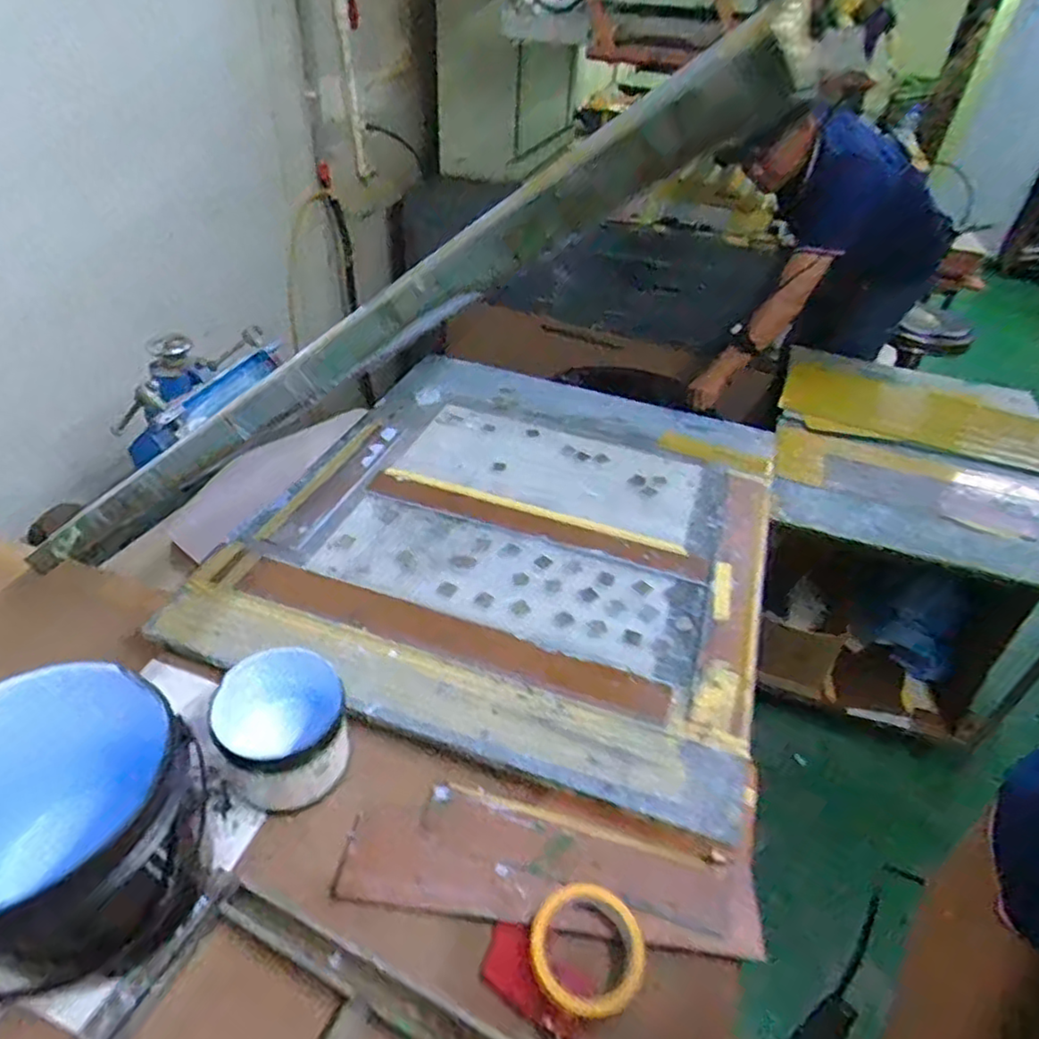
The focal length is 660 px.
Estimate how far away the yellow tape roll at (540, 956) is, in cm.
57.4
